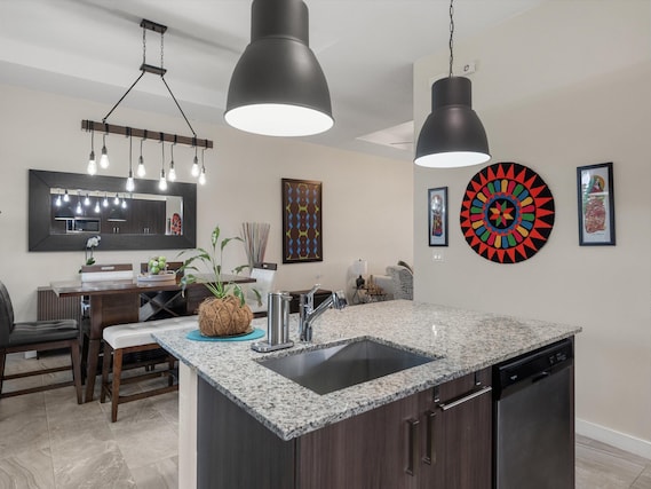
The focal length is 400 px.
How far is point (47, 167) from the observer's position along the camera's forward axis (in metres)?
4.40

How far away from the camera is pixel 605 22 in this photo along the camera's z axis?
7.97 feet

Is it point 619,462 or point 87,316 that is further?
point 87,316

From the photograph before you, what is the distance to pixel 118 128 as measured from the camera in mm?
4554

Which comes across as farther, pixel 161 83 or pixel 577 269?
pixel 161 83

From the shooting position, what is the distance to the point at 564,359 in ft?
5.67

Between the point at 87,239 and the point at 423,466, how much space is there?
15.0 ft

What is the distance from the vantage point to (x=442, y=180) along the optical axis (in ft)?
11.2

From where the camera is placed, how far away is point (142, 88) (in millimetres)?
4275

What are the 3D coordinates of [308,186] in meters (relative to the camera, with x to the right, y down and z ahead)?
(-0.27, -0.94, 6.43)

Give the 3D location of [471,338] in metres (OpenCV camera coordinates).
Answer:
(0.60, 0.39, 1.62)

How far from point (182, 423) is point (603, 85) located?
297 centimetres

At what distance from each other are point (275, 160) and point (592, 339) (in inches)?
187

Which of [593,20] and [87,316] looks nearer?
[593,20]

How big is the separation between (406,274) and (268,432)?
4.75 m

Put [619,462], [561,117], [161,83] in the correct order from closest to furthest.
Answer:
[619,462] < [561,117] < [161,83]

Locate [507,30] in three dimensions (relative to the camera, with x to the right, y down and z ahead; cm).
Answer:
(136, -160, 294)

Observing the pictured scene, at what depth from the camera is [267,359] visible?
139 centimetres

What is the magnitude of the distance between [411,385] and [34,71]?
14.7 feet

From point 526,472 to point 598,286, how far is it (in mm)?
1477

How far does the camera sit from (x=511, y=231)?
291 centimetres

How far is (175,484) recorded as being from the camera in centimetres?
208

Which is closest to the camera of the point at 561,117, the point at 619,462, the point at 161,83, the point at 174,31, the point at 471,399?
the point at 471,399
